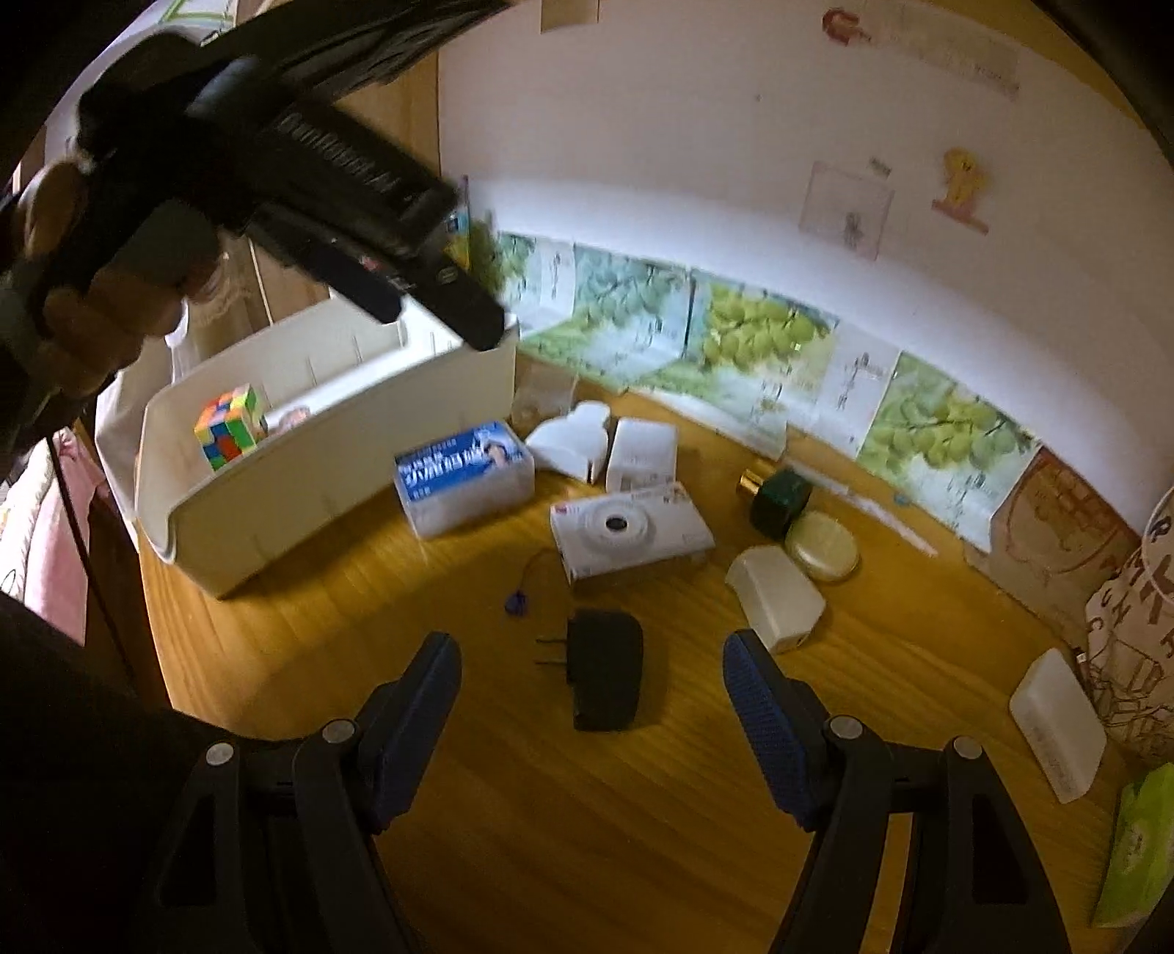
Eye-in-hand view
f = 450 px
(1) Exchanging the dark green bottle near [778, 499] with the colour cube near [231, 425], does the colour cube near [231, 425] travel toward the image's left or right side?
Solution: right
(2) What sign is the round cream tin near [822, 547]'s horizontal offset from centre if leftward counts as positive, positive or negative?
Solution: negative
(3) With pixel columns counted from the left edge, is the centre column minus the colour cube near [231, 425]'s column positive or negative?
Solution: positive
